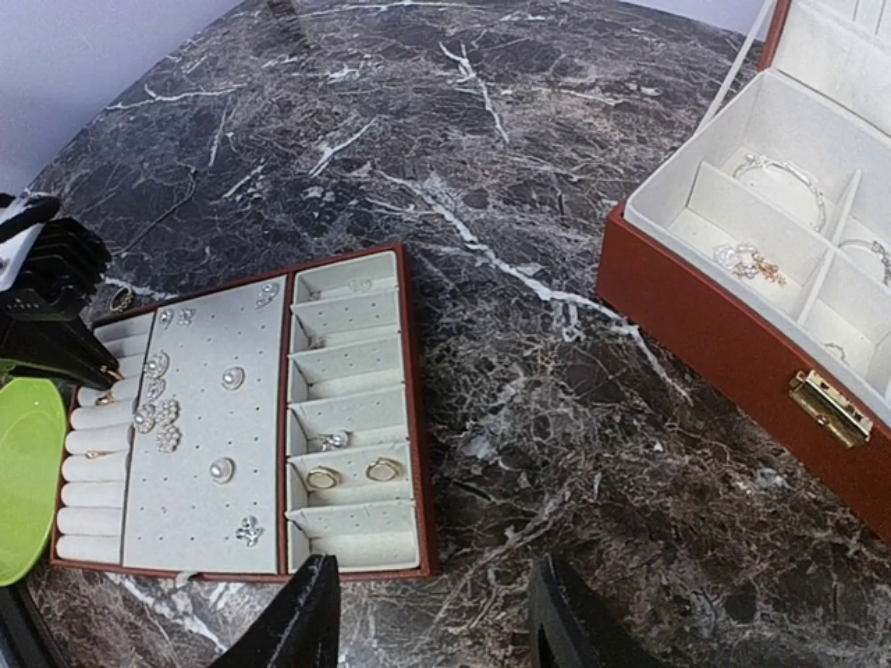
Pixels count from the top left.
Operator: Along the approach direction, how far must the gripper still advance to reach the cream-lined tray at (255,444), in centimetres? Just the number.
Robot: 9.3
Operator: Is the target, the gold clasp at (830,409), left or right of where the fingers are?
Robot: right
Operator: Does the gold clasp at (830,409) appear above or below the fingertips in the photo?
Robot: above
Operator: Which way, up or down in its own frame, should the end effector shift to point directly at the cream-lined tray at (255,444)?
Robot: down
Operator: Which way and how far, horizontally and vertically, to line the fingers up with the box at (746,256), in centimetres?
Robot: 16.5 to the right, 3.3 up
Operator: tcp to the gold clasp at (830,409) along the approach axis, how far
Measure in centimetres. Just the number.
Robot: 4.2
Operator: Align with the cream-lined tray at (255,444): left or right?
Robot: left
